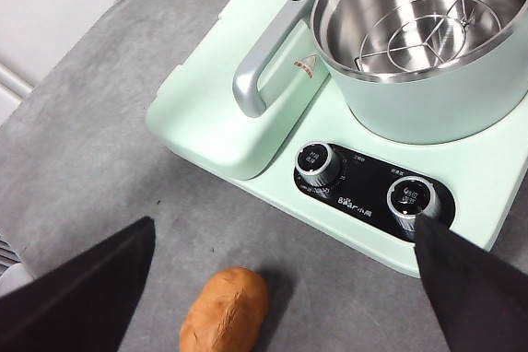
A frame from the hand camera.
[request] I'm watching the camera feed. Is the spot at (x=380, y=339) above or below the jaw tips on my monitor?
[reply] below
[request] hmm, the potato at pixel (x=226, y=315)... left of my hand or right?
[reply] left
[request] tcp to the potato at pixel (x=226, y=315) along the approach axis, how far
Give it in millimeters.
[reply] 145 millimeters
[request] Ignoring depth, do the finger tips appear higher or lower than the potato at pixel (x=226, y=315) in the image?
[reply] higher
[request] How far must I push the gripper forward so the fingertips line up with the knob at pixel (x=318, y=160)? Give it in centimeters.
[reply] 19.8 centimeters
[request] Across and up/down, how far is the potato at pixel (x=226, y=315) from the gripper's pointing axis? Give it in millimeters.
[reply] left by 45 millimeters, down by 179 millimeters
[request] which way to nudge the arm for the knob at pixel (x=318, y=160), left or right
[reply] right
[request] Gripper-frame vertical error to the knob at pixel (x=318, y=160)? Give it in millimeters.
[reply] down by 72 millimeters
